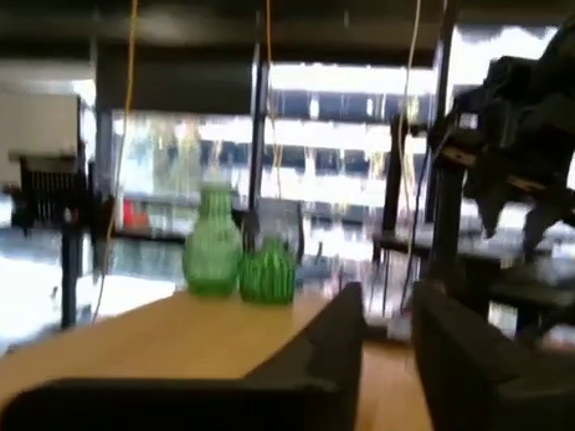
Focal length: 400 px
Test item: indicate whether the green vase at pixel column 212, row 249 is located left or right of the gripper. Looks like left.
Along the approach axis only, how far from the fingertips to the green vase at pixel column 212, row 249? Estimated 0.339 meters.
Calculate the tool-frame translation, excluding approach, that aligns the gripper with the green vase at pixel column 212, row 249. Shift 0.170 meters to the left and 0.130 meters down.
